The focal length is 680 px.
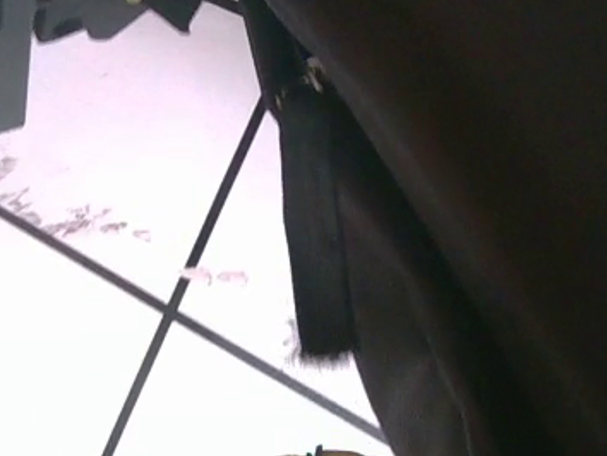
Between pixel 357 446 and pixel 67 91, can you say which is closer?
pixel 357 446

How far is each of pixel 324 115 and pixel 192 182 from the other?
4.32 inches

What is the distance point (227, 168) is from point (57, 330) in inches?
3.39

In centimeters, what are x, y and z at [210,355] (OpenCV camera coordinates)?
(-3.1, 4.2, 22.2)

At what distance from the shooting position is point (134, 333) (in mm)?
230

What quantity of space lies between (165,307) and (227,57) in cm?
8.5

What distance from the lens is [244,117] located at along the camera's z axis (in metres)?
0.22

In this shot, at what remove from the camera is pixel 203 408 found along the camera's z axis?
222mm

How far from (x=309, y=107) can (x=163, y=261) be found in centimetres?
11.9

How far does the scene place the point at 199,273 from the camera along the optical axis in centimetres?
22.3

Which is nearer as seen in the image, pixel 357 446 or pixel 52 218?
pixel 357 446

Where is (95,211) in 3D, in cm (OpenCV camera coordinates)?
(-7.3, -0.6, 23.5)

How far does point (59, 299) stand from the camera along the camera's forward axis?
9.44 inches

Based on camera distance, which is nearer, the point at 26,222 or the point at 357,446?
the point at 357,446

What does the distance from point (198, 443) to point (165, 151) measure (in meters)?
0.10

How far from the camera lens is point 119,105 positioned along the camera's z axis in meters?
0.23

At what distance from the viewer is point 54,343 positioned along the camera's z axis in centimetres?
24.0

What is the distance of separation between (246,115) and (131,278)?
68 mm

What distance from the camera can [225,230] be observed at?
0.22 m

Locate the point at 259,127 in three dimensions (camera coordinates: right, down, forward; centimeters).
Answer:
(-1.4, -3.2, 21.7)

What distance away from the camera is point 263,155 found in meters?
0.22
